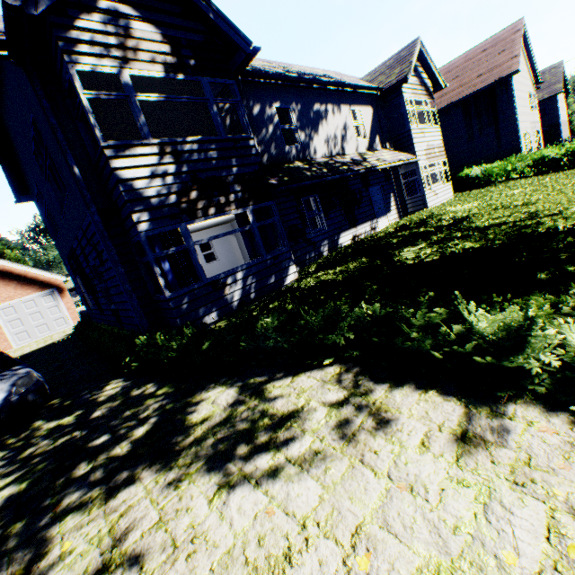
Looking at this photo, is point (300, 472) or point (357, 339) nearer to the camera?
point (300, 472)

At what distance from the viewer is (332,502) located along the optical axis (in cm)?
246

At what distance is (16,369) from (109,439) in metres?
4.31

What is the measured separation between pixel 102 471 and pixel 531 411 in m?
4.96

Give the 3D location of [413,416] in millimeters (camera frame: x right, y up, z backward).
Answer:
(1362, -1391, -3102)

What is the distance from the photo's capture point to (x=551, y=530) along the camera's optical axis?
6.31 ft

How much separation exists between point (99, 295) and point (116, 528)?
939 cm

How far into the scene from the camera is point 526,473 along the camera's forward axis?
7.53 feet

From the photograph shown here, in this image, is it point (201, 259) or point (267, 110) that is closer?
point (267, 110)

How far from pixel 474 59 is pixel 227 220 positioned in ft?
84.9

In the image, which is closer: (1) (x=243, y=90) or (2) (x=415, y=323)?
(2) (x=415, y=323)

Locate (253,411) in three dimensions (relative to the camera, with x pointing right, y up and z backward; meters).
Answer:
(-0.45, -1.67, -3.88)

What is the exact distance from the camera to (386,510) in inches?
90.1

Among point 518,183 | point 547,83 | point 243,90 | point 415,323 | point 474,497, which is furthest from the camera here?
point 547,83

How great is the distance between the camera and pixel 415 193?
1666cm

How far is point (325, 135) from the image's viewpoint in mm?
12555

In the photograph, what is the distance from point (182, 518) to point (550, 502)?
2.98 m

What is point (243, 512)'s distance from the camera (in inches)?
101

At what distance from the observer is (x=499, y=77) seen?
21.5 metres

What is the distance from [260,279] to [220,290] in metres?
1.35

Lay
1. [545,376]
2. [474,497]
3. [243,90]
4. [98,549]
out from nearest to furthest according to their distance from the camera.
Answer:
[474,497], [98,549], [545,376], [243,90]

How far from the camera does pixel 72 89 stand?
642 centimetres

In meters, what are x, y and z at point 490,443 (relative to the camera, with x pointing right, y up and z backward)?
(1.83, -1.41, -2.60)
